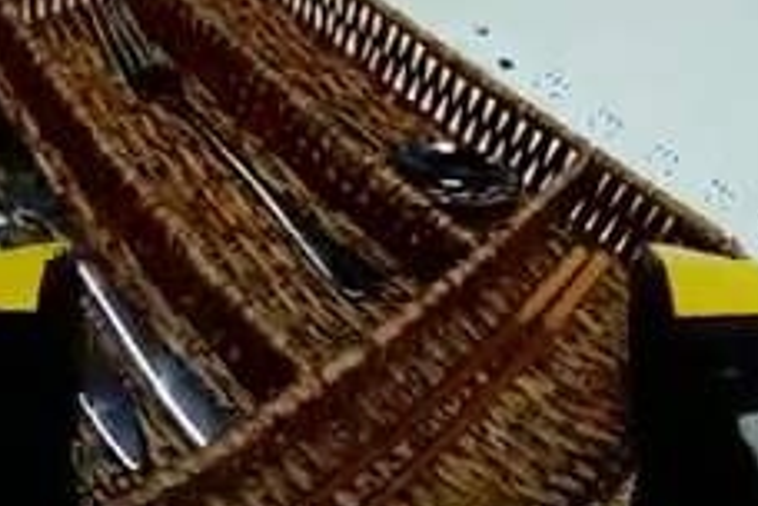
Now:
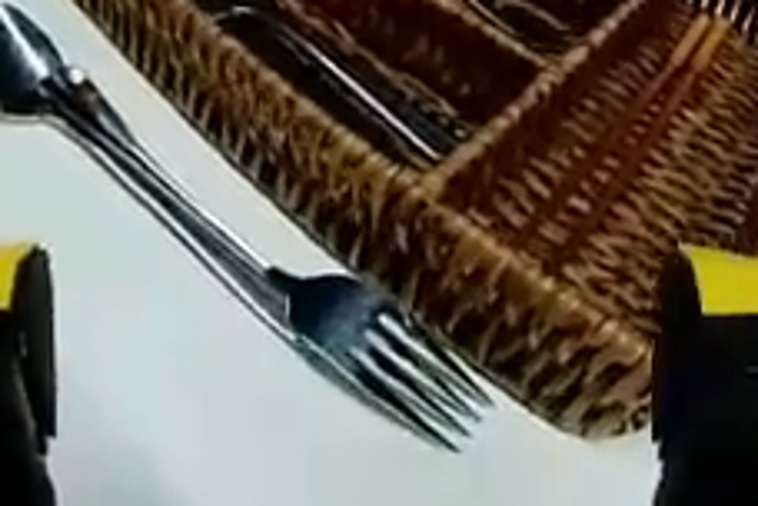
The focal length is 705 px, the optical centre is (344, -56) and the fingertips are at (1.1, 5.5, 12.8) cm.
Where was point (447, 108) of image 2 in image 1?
[219, 365]
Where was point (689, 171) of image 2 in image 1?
[503, 463]
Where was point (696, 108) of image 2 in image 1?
[537, 375]
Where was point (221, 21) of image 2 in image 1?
out of view
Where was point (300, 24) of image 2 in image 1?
[82, 239]
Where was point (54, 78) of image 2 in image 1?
out of view
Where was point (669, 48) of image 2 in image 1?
[524, 294]
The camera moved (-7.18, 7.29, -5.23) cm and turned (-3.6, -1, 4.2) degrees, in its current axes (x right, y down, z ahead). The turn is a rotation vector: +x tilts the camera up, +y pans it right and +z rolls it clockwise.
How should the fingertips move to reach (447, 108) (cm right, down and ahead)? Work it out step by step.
Match in image 1: (219, 365)
Lens distortion: too large to triangulate
Depth by eye ≈ 27.8 cm
Right of the camera ≈ 4.2 cm
Down from the camera ≈ 6.6 cm
From the fingertips = (right, down, depth) − fingertips = (4.2, 6.6, 27.8) − (1.1, 5.5, 12.8) = (3.1, 1.1, 15.0) cm
Is that point where the fingertips would close? no
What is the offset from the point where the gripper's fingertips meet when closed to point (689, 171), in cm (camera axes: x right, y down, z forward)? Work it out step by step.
Match in image 1: (503, 463)
Lens distortion: too large to triangulate
Depth by eye ≈ 25.7 cm
Right of the camera ≈ 14.3 cm
Down from the camera ≈ 9.4 cm
From the fingertips = (right, down, depth) − fingertips = (14.3, 9.4, 25.7) − (1.1, 5.5, 12.8) = (13.2, 3.9, 12.9) cm
Is that point where the fingertips would close? no
